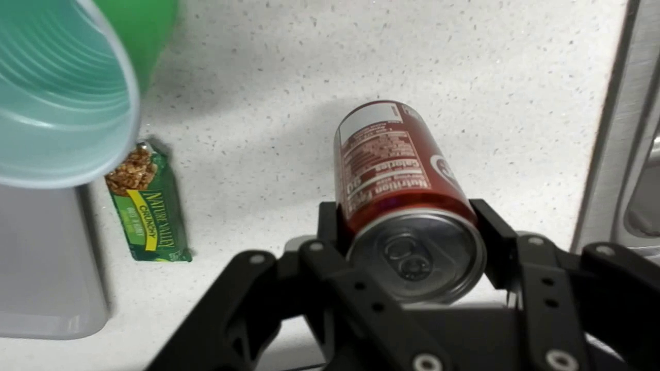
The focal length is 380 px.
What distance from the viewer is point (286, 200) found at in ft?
1.033

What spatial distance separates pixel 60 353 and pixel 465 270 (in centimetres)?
50.8

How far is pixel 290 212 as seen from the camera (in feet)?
1.064

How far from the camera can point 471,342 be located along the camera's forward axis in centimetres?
8.3

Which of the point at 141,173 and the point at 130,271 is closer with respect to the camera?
the point at 141,173

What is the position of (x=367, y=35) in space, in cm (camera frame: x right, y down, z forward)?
(2.1, -9.0, 23.4)

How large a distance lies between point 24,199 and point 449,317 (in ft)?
1.112

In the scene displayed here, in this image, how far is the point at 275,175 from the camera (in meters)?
0.298

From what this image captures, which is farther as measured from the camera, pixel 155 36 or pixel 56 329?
pixel 56 329

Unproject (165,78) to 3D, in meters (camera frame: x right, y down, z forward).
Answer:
(-0.109, -0.066, 0.243)

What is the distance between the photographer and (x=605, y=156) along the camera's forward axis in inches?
11.86

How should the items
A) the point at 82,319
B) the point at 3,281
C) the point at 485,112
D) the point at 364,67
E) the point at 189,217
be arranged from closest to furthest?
the point at 364,67, the point at 485,112, the point at 189,217, the point at 3,281, the point at 82,319

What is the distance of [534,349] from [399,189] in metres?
0.075

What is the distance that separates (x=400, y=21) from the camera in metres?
0.230

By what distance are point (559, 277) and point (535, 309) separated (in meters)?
0.018

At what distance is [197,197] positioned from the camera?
0.307 m

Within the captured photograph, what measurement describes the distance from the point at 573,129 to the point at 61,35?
1.114 feet

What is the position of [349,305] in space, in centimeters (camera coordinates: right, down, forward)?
(0.4, 2.8, 8.6)

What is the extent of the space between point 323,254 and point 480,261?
6.6 centimetres

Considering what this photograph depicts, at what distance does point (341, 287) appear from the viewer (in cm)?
9.2

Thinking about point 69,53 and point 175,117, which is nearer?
point 69,53

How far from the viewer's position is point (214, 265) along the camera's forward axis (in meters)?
0.362

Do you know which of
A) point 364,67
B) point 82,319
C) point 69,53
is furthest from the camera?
point 82,319
